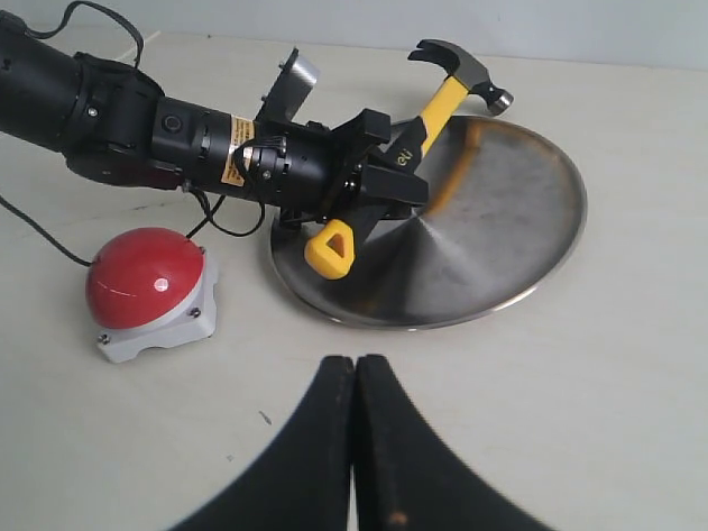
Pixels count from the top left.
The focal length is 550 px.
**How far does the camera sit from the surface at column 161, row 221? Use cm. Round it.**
54 cm

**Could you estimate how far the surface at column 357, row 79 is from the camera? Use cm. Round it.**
64 cm

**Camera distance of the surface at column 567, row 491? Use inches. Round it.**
12 in

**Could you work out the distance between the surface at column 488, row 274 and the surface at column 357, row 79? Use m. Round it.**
0.35 m

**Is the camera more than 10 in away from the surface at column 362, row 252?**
yes

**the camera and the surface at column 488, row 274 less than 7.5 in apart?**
no

